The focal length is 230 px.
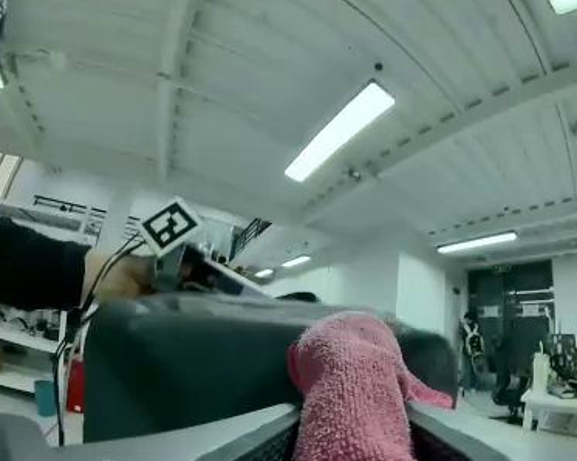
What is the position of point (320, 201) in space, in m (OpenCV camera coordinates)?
(0.448, -0.411, 3.376)

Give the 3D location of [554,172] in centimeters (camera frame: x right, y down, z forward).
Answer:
(277.6, -87.0, 158.0)

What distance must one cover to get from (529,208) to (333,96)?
2983 millimetres

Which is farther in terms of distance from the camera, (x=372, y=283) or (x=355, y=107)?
(x=372, y=283)

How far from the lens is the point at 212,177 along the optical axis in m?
3.398

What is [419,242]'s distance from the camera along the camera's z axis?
3.705 metres

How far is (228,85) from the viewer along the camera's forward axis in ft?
6.518

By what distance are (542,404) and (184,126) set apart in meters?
3.762

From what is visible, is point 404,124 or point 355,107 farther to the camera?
point 404,124

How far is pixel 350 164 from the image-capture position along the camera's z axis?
104.21 inches

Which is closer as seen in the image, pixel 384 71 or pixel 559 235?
pixel 384 71

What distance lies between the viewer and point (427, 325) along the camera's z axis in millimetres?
3221

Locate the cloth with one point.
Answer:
(351,429)

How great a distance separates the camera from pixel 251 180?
3.341 m

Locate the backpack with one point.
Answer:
(174,359)

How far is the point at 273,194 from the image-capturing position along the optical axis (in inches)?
141.98

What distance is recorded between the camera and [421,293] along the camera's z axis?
11.048 feet

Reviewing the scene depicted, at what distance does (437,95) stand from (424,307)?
10.445 ft

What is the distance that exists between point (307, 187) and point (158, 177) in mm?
2022
